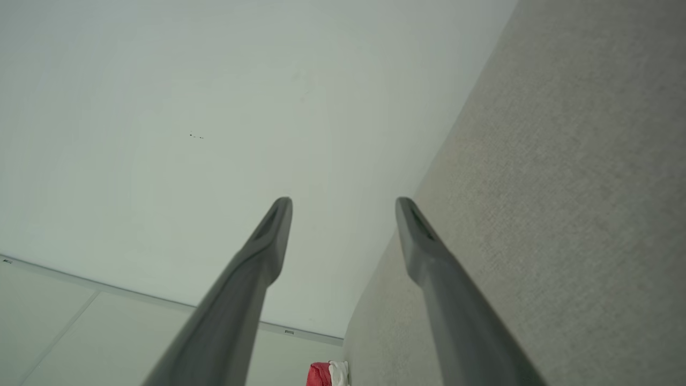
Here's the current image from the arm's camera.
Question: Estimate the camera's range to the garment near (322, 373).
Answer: 22.1 inches.

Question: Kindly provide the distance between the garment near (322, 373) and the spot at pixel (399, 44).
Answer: 27.6 inches.

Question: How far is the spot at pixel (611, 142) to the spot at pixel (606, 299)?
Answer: 3.7 inches.

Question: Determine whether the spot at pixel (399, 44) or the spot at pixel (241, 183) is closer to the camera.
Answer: The spot at pixel (399, 44).

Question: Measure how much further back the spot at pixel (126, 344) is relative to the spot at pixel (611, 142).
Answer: 26.5 inches.

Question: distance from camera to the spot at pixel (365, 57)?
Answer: 20.2 inches.

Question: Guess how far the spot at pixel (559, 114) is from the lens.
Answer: 7.7 inches.

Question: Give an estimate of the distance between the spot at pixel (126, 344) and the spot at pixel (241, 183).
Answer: 27.6 inches.

